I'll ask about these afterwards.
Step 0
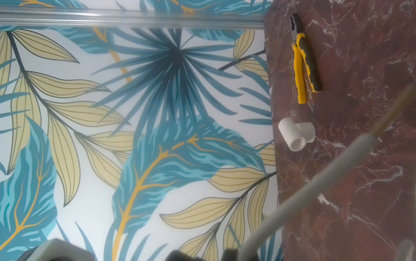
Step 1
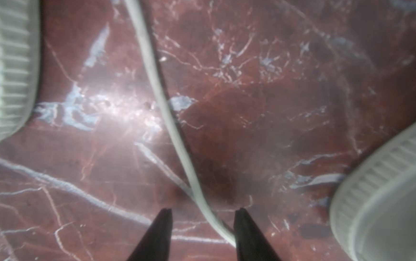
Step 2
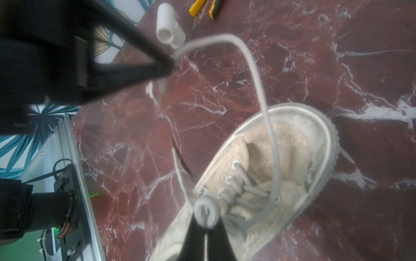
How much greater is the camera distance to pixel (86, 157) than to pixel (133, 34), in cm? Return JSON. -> {"answer_cm": 26.3}
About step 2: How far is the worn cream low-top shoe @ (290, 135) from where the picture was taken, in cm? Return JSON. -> {"answer_cm": 13.2}
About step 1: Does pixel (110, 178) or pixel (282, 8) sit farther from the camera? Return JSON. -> {"answer": "pixel (110, 178)"}
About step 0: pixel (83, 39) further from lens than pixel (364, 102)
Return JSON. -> {"answer": true}
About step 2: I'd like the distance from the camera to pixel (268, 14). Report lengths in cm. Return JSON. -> {"answer_cm": 23.5}
